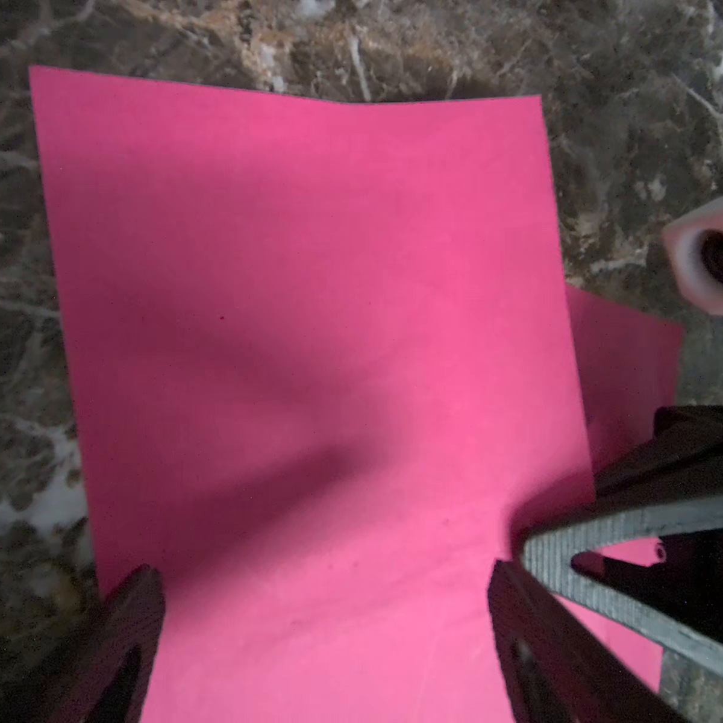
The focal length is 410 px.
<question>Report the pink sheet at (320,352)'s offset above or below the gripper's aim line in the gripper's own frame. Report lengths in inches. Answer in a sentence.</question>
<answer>The TCP, moving up or down in the end effector's frame to center on the pink sheet at (320,352), needs to go 1.4 inches up.</answer>
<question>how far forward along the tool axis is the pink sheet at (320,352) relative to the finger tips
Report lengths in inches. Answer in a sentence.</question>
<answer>The fingertips would come level with the pink sheet at (320,352) after a forward move of 1.6 inches.</answer>
